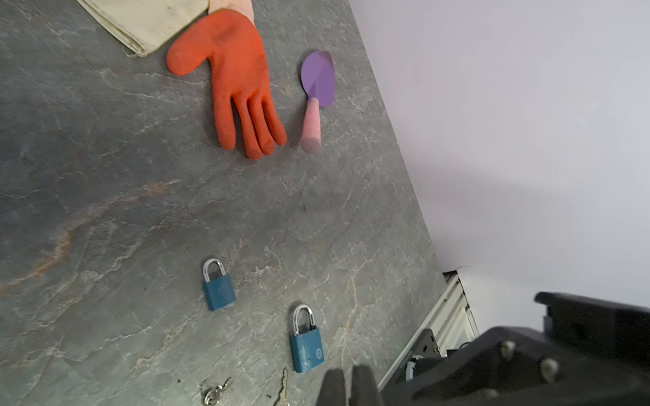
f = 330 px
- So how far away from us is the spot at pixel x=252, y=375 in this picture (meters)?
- It's 0.313 meters away.
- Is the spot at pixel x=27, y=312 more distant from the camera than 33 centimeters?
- no
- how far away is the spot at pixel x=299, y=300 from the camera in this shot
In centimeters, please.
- Depth: 38.0 centimeters.
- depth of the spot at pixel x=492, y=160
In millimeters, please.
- I'd estimate 649 millimeters.
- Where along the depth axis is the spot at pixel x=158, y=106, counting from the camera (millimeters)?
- Approximately 320 millimeters.
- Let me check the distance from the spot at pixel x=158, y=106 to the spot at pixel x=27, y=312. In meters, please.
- 0.185 meters
